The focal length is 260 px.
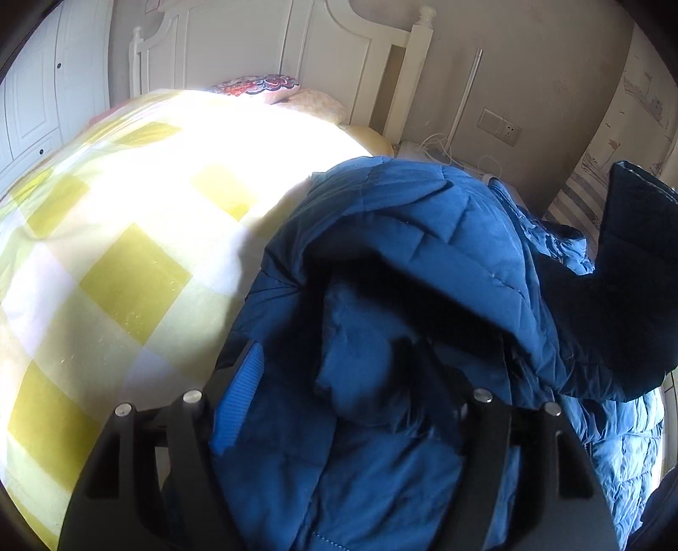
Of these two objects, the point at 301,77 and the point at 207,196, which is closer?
the point at 207,196

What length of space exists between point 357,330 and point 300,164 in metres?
0.206

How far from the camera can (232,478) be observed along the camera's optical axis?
82mm

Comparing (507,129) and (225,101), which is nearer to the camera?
(225,101)

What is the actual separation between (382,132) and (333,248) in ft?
3.049

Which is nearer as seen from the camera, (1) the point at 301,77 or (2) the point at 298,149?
(2) the point at 298,149

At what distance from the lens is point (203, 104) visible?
240 mm

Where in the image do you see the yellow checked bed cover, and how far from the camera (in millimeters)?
(118, 262), 118 millimeters

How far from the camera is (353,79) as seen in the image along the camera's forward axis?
741 mm

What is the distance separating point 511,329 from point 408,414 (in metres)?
0.058

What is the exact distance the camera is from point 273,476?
85mm

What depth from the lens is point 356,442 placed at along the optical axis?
0.097 meters

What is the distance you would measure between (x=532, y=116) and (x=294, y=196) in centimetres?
101.2

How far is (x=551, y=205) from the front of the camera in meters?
0.648

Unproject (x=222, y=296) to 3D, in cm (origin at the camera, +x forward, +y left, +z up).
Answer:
(15.0, 7.1, -1.1)

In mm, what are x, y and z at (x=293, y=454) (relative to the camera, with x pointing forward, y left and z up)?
(93, 19, -75)

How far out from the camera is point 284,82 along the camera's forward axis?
2.086ft

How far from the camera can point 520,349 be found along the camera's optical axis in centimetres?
9.9
